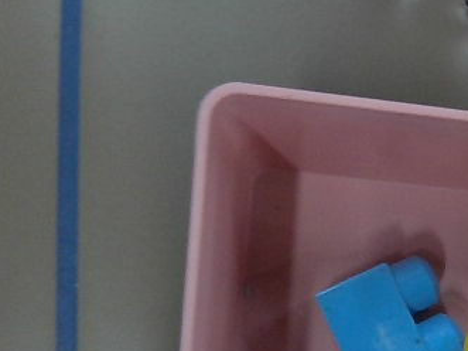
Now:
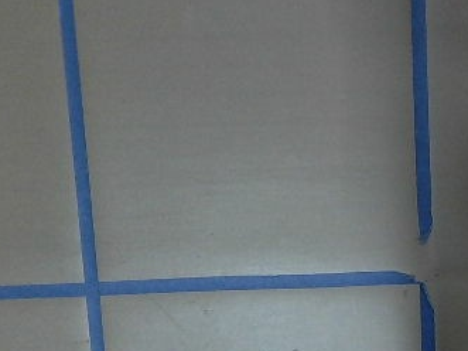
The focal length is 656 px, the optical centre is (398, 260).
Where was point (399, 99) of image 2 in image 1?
out of view
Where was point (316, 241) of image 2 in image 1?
out of view
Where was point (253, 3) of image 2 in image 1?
out of view
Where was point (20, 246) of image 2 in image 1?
out of view
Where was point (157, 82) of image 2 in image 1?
out of view
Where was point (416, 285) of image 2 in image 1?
out of view
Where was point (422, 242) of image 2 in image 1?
out of view
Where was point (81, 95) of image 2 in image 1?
out of view
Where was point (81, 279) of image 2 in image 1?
out of view
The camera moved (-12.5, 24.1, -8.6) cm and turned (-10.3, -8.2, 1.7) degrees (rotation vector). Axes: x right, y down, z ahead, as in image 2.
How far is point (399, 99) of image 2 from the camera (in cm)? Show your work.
In image 1: out of view, so can't triangulate
Depth ~ 45.5 cm
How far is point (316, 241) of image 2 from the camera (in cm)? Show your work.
In image 1: out of view, so can't triangulate
Depth ~ 46.8 cm
